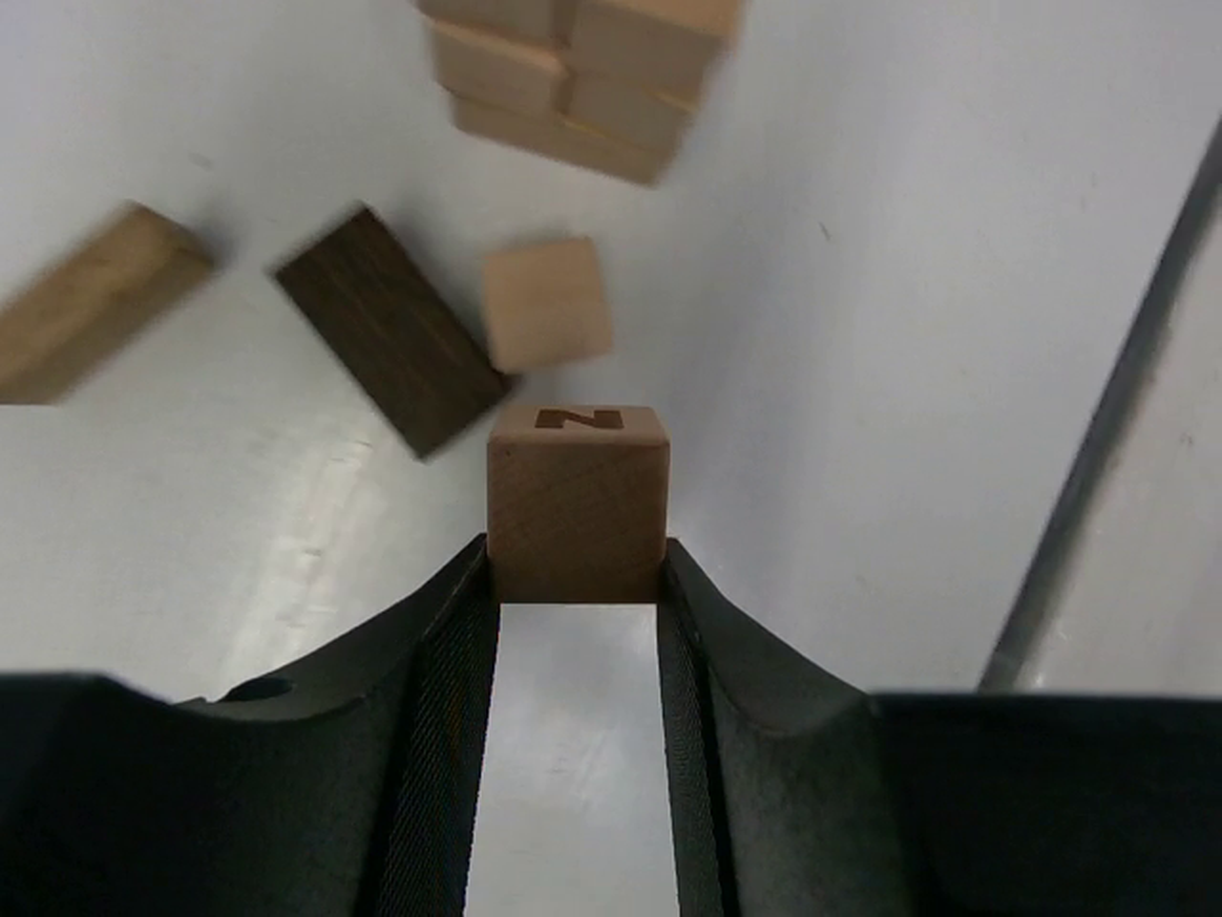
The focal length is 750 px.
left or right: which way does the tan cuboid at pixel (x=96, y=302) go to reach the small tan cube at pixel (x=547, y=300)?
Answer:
right
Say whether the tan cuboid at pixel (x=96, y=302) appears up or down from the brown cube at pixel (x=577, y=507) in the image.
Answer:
up
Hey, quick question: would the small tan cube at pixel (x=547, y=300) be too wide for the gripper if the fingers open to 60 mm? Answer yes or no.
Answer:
no
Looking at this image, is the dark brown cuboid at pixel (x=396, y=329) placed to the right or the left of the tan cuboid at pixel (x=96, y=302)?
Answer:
right
